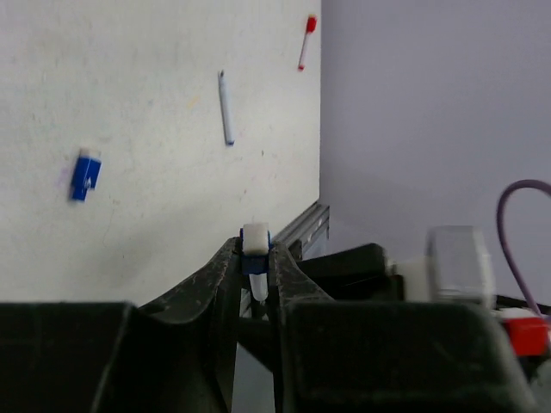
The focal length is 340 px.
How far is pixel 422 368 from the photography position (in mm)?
30

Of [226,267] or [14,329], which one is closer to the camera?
[14,329]

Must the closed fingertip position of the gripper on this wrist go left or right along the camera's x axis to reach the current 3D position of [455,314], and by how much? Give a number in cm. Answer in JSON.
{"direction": "right", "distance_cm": 2.4}

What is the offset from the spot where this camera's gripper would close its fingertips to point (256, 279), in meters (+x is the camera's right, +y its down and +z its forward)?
(-0.001, 0.018, 0.020)

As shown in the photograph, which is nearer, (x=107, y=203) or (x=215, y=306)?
(x=215, y=306)

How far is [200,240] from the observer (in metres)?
0.406

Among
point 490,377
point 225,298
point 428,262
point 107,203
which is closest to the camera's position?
point 490,377

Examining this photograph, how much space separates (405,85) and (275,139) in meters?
0.327

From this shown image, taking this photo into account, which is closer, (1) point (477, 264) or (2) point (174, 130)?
(1) point (477, 264)

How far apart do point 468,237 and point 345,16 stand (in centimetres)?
65.5

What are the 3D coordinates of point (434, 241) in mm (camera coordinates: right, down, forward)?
(89, 17, 181)

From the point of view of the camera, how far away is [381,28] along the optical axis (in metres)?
0.666

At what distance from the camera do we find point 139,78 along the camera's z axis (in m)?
0.296

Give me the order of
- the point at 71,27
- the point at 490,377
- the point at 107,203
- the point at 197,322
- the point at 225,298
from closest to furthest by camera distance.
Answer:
the point at 490,377 < the point at 197,322 < the point at 225,298 < the point at 71,27 < the point at 107,203

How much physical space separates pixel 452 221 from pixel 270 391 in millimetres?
528

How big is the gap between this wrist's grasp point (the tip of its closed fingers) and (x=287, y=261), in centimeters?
3.8

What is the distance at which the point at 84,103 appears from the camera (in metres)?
0.254

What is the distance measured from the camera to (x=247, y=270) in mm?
134

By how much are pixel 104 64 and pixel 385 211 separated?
0.678 m

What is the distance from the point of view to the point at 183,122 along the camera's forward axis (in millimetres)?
355

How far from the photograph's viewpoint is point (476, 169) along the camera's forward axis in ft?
2.232

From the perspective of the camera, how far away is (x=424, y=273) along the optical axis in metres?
0.210

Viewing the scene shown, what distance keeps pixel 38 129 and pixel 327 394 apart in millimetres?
264

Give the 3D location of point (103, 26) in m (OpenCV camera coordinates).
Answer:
(-0.128, -0.142, 0.259)

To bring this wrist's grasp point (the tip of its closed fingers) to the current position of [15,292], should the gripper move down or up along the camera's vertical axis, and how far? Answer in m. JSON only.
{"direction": "down", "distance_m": 0.040}

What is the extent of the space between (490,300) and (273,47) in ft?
1.516

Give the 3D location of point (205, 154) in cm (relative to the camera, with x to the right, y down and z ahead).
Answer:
(-7.4, -6.4, 39.4)
